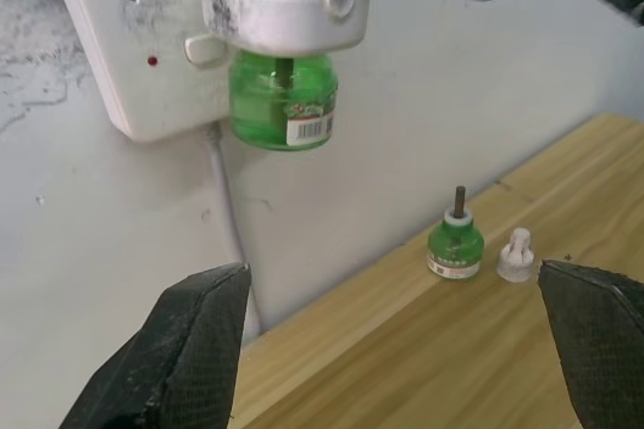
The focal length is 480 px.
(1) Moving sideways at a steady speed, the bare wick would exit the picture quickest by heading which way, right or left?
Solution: right
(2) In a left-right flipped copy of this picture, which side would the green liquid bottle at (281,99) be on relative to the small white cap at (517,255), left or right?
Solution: right
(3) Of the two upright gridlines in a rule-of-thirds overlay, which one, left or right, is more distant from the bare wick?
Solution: left
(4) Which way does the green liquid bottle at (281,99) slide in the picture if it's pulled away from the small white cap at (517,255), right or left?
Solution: left
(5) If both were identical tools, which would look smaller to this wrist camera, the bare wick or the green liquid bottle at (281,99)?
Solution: the bare wick
